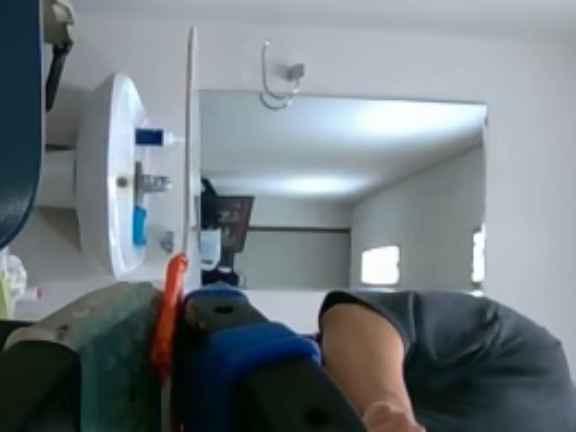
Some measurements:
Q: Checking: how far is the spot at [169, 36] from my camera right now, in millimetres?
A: About 2858 mm
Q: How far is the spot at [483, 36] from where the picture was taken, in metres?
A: About 2.903 m
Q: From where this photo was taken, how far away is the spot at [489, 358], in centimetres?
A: About 118.0 cm
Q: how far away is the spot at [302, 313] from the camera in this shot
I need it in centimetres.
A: About 288.0 cm
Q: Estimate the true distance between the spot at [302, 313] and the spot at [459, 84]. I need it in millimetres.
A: About 919 mm
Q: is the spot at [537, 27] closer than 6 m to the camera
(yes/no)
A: Yes
